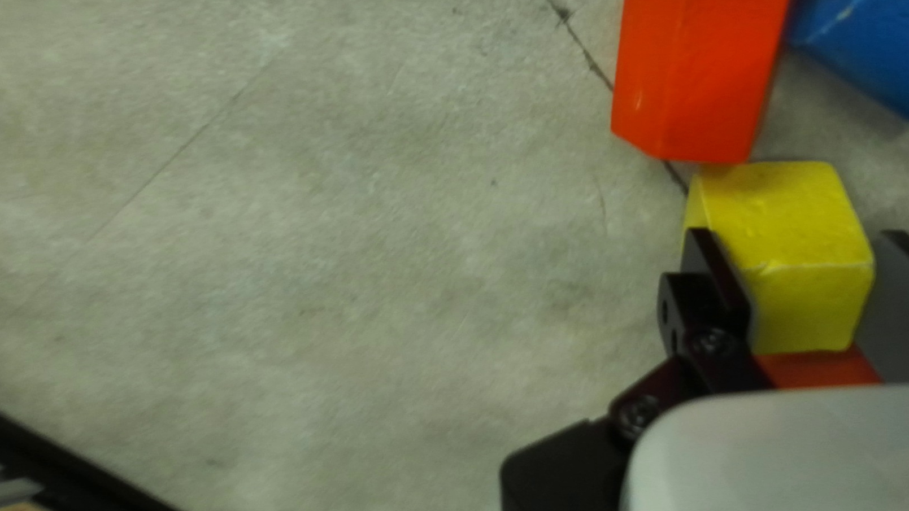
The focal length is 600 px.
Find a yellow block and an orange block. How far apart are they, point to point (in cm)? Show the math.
Yellow block: at (775, 208), depth ≈ 16.5 cm
Orange block: at (704, 0), depth ≈ 12.4 cm
Gap across the image ≈ 5.0 cm
Depth gap = 16.5 − 12.4 = 4.1 cm
Distance = √(gap across the image² + depth gap²) = √(5.0² + 4.1²) = 6.5 cm
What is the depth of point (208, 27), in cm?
16.7
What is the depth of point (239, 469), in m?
0.289
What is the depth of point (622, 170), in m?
0.186
